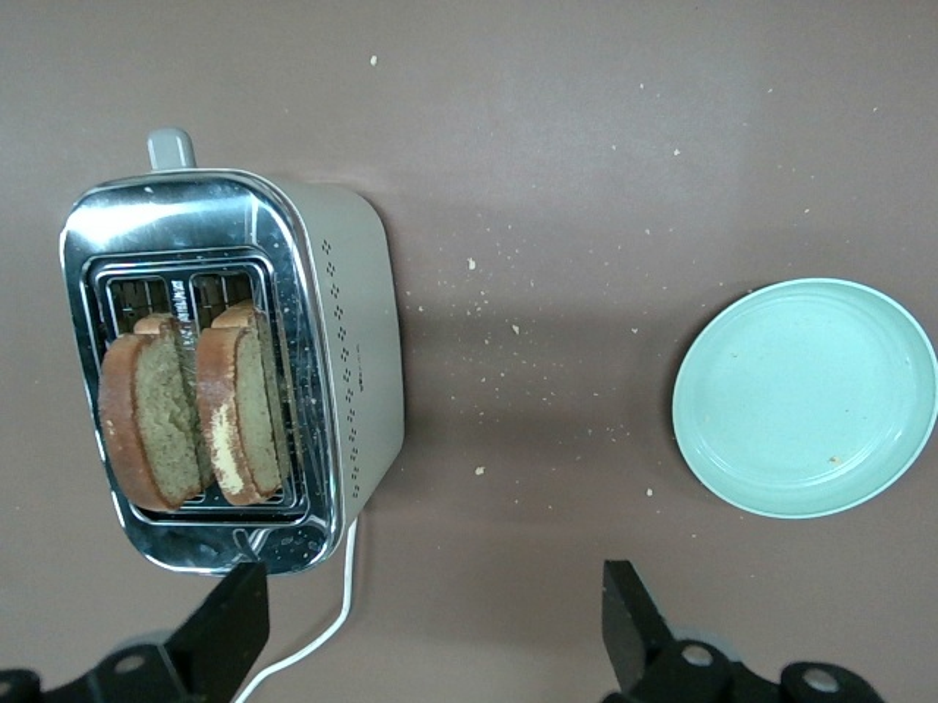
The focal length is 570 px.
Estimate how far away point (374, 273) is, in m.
0.42
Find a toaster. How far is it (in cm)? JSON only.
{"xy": [181, 240], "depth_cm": 30.6}
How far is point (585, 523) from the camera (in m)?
0.52
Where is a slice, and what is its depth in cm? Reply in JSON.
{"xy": [144, 394], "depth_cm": 29.1}
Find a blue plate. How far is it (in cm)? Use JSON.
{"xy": [806, 388], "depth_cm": 45.8}
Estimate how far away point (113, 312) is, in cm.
32.5
